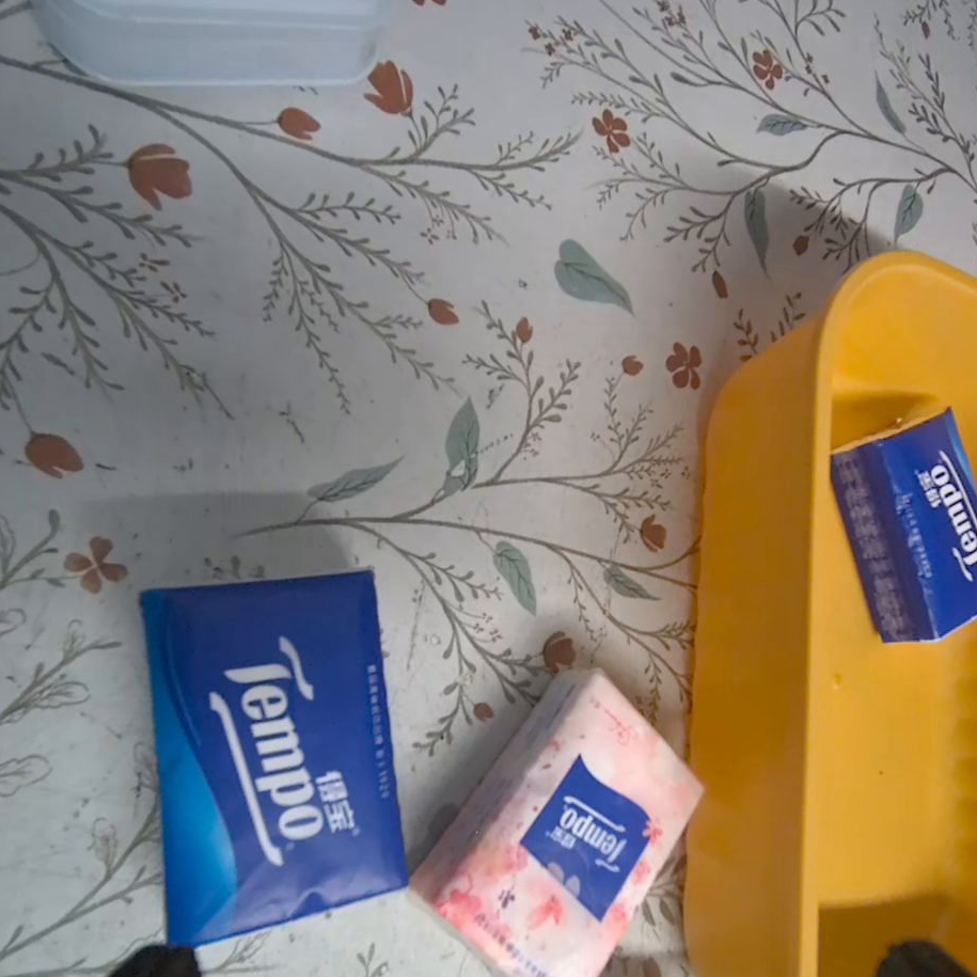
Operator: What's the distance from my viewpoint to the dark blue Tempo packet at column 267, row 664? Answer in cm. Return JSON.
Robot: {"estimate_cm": 16.3}
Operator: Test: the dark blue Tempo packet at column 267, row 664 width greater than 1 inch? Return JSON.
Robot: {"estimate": true}
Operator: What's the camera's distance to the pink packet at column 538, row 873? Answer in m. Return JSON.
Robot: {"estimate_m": 0.187}
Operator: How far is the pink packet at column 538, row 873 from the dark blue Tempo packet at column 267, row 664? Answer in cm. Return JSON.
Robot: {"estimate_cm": 8.5}
